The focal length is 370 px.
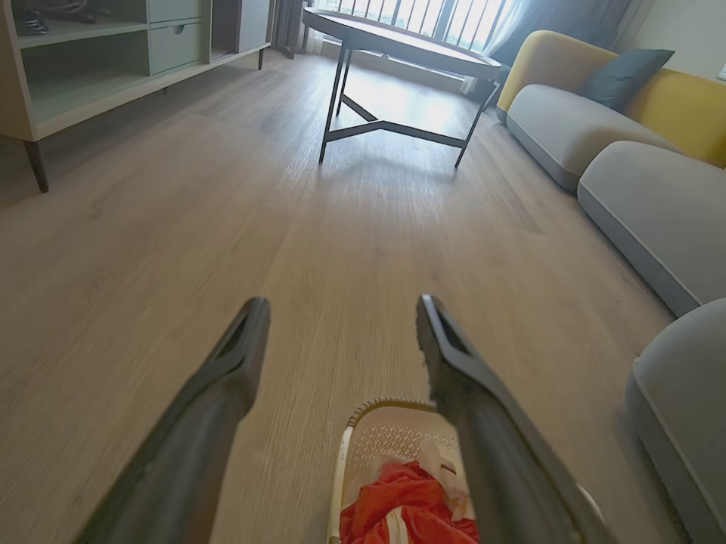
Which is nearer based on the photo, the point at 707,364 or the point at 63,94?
the point at 707,364

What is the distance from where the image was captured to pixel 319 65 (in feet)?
9.613

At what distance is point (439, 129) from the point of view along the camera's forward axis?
2.194m

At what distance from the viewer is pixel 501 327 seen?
0.913 meters

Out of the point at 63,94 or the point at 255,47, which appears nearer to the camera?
the point at 63,94

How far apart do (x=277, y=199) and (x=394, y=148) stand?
0.832 metres

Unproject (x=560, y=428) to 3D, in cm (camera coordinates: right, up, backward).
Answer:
(37.7, -30.1, -71.8)

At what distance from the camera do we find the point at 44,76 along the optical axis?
39.08 inches

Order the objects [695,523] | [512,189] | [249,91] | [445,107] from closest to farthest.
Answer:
[695,523] < [512,189] < [249,91] < [445,107]

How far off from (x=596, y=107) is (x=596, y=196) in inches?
32.57

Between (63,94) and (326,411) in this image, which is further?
(63,94)

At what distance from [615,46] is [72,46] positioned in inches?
146.75

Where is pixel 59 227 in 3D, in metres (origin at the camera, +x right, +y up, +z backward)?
(-0.705, 0.104, -0.821)

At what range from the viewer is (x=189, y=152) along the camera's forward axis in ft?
4.089

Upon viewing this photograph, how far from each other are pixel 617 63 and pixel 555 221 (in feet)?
5.342

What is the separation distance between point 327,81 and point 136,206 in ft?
6.493

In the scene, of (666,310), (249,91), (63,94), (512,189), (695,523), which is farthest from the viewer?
(249,91)

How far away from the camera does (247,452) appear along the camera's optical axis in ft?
1.797

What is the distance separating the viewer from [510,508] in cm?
5.9

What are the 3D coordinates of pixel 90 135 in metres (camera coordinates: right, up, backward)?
(-0.912, 0.456, -1.177)

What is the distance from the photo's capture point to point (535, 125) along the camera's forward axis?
2173 millimetres

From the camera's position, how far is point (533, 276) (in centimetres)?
114.2

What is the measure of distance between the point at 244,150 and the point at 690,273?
1493mm
